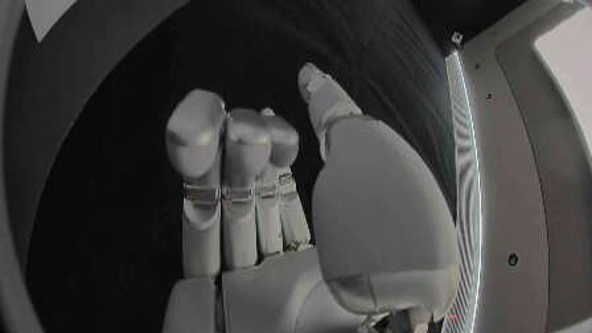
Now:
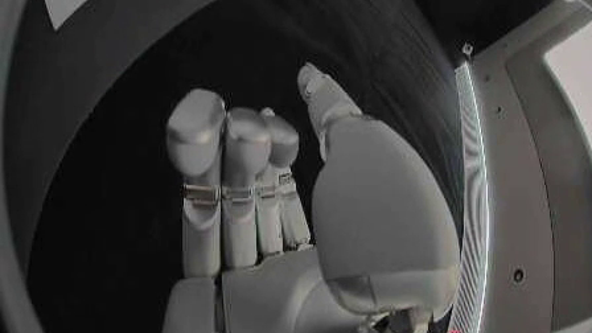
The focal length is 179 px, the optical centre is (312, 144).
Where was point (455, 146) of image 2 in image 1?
[445, 132]
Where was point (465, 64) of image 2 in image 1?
[455, 52]
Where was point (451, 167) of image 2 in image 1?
[442, 154]
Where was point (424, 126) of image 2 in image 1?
[414, 114]
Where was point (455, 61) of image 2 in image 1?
[445, 50]
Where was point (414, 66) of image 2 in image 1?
[403, 55]
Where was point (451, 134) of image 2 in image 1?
[441, 121]
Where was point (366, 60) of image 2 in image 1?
[354, 50]
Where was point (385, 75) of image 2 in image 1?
[373, 65]
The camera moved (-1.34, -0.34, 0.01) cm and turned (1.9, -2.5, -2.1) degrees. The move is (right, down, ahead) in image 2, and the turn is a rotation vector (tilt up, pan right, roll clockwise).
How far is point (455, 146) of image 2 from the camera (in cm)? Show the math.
In image 1: (445, 132)
Lens distortion: too large to triangulate
Depth by eye ~ 150.2 cm
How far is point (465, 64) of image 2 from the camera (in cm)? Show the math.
In image 1: (455, 52)
Lens distortion: too large to triangulate
Depth by eye ~ 239.9 cm
